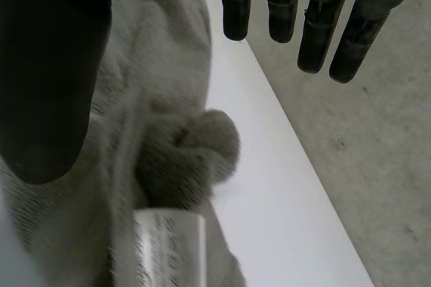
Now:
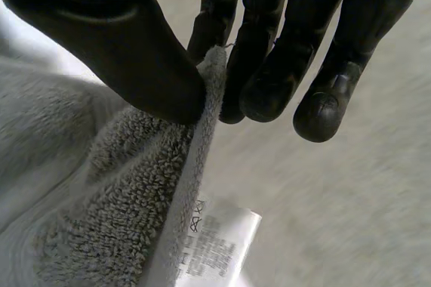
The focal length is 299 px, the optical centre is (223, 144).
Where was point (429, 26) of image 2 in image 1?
out of view
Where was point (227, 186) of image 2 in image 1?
[338, 129]
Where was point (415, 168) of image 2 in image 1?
out of view
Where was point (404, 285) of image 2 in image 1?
out of view
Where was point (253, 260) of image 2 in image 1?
[357, 210]
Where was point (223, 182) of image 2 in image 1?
[334, 124]
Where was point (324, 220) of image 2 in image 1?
out of view
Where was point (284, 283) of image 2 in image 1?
[389, 239]
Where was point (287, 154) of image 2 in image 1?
[419, 99]
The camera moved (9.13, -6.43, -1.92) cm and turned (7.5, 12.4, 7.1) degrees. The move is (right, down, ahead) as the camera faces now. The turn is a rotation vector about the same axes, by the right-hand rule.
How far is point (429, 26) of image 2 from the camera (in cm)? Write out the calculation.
In image 1: out of view, so can't triangulate
Depth by eye ≈ 55.6 cm
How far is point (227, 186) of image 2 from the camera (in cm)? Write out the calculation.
In image 1: (338, 129)
Lens distortion: small
With the camera's turn undone = (338, 129) rotated by (-7.5, -12.4, -7.1) degrees = (268, 159)
Disparity in x = 268 - 227 = 41 px
Pixels from centre = 268 - 223 = 45 px
Depth = (focal length · move right - pixels from centre · move ahead) / disparity = (299 · 9.13 - 45 · (-1.92)) / 41 = (2729.87 - (-86.4)) / 41 = 2816.27 / 41 = 68.7 cm
